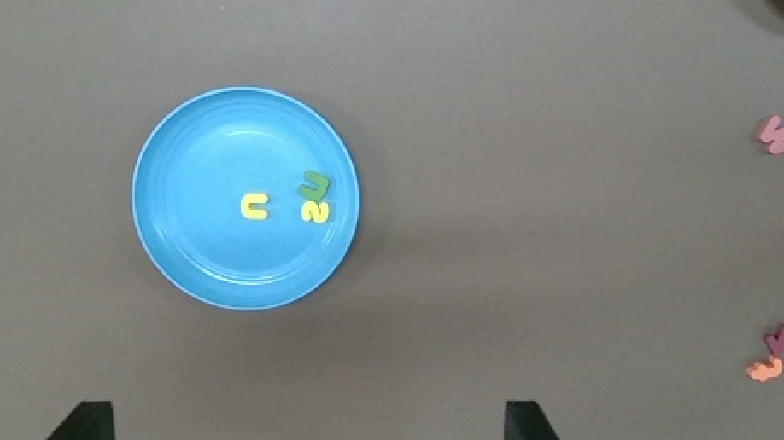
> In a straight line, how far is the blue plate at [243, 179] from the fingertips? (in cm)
44.1 cm from the fingertips.
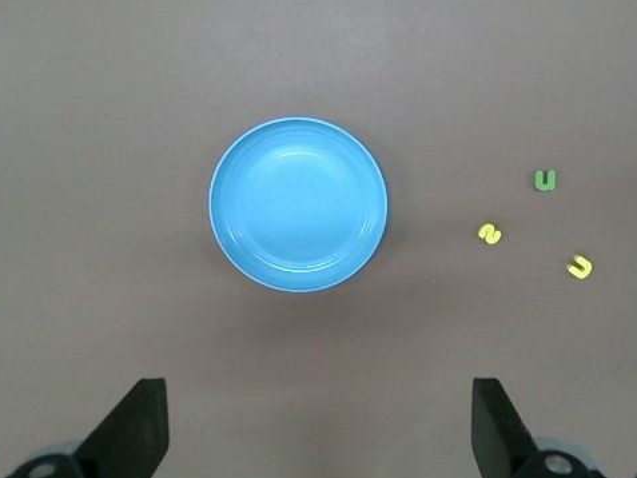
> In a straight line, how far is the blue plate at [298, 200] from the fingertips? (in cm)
43.7 cm from the fingertips.
